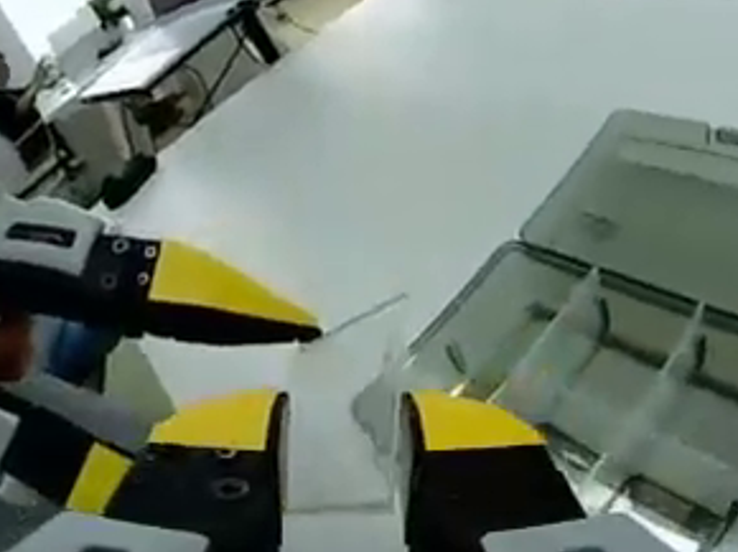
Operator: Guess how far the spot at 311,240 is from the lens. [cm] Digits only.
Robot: 42.9
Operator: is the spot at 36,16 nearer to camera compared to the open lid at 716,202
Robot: No.
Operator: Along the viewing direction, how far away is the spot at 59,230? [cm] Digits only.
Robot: 14.8
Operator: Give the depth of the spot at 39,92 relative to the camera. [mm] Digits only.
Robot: 2912
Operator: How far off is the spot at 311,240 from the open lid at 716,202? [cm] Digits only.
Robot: 29.7
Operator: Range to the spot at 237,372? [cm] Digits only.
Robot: 35.9
